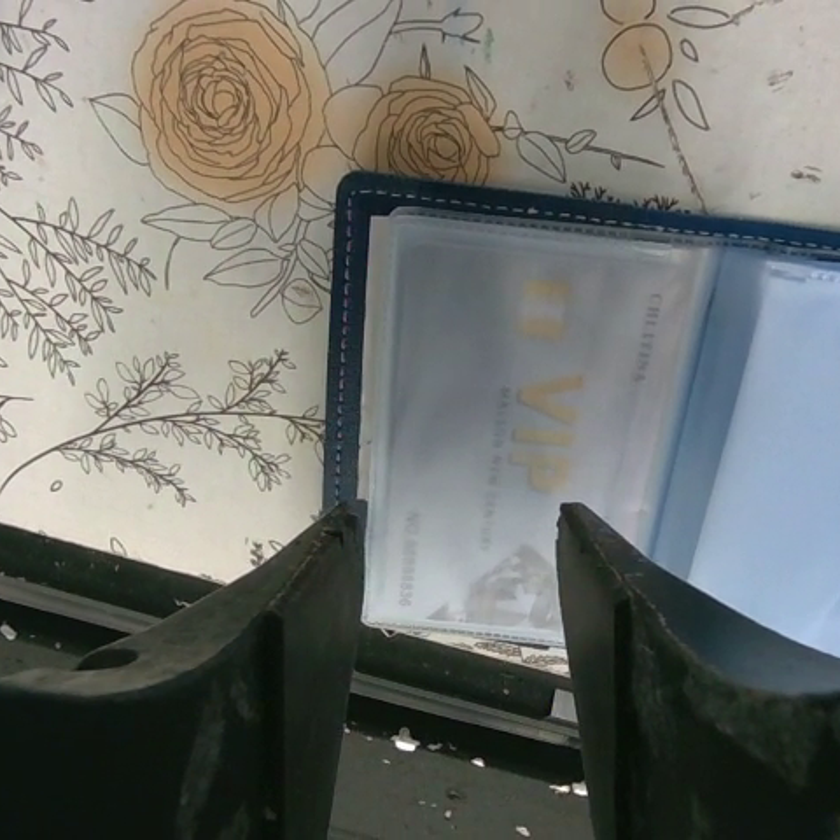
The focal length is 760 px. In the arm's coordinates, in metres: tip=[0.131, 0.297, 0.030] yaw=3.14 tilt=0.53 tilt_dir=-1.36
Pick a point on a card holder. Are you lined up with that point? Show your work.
Card holder: at (814, 401)
Where the gripper would land: (466, 499)
Offset right in the picture ≈ 0.067 m
Offset up in the picture ≈ 0.024 m
Picture right, in the arm's axes = (cos(yaw), sin(yaw)) = (cos(3.14), sin(3.14)) = (-1.000, 0.002)
Picture up, in the arm's axes = (-sin(yaw), cos(yaw)) = (-0.002, -1.000)
Move = offset right · picture right + offset up · picture up = 0.067 · (-1.000, 0.002) + 0.024 · (-0.002, -1.000) = (-0.067, -0.024) m
Goal = tip + move = (0.131, 0.297) + (-0.067, -0.024) = (0.064, 0.273) m
Distance to move = √((-0.067)² + (-0.024)²) = 0.071 m
Lined up (within 0.02 m)? 0.071 ≥ 0.02, so no
